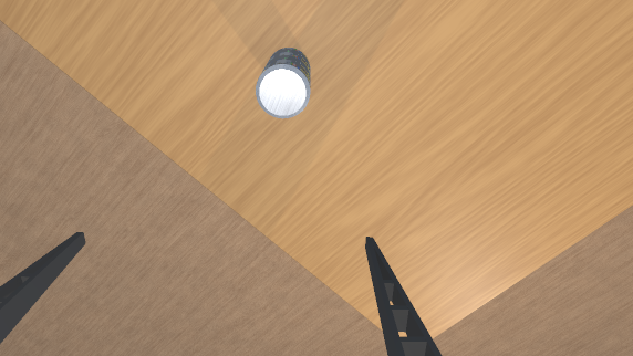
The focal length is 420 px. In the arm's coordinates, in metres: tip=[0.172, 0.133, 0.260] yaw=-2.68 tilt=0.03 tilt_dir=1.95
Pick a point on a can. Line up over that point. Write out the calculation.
Can: at (284, 84)
Going straight down, the gripper lands at: (276, 87)
Offset right in the image: about 0.008 m
Offset up in the image: about 0.003 m
Image right, in the arm's axes = (cos(yaw), sin(yaw)) = (cos(-2.68), sin(-2.68)) = (-0.895, -0.445)
Image up, in the arm's axes = (-sin(yaw), cos(yaw)) = (0.445, -0.895)
Move = offset right * image right + offset up * image up = 0.008 * (-0.895, -0.445) + 0.003 * (0.445, -0.895) = (-0.006, -0.006) m
Goal = tip + move = (0.172, 0.133) + (-0.006, -0.006) = (0.166, 0.127) m
Length of the move = sqrt((-0.006)^2 + (-0.006)^2) = 0.008 m
Lined up before moving (within 0.02 m)? 0.008 < 0.02, so yes
